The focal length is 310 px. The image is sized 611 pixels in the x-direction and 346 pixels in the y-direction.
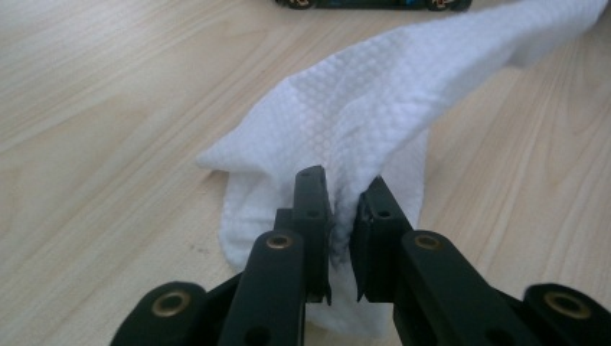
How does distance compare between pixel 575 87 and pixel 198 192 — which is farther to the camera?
pixel 575 87

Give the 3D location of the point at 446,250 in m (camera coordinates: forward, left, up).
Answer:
(0.066, -0.030, -0.016)

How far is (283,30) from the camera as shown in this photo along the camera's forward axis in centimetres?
18.3

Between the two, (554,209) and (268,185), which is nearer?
(268,185)

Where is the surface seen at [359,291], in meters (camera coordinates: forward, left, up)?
(0.078, -0.013, -0.030)

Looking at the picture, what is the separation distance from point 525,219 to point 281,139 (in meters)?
0.12

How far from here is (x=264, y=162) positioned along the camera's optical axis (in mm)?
106

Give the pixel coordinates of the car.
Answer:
(368, 5)

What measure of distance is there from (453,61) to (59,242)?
14.8cm

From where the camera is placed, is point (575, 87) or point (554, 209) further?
point (575, 87)

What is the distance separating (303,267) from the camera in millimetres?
62

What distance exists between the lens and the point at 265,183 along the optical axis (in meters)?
0.11

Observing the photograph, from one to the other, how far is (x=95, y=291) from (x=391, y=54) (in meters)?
0.13

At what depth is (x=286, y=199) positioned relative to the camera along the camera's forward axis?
104 mm

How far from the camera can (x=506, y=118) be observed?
0.556 ft

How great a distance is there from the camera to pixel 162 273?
0.378 feet

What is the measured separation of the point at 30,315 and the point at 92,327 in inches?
0.83

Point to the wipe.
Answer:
(375, 101)

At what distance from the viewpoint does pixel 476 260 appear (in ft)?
0.43
